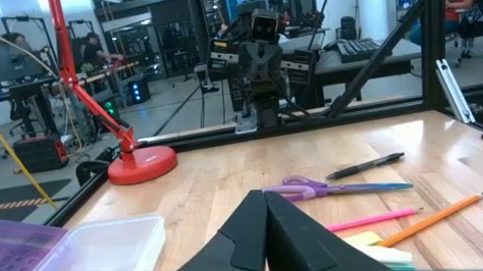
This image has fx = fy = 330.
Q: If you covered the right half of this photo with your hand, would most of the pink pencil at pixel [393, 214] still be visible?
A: no
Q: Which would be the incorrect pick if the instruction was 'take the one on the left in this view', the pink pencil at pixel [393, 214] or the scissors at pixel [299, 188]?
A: the pink pencil
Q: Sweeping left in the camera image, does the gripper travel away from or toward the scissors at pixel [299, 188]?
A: away from
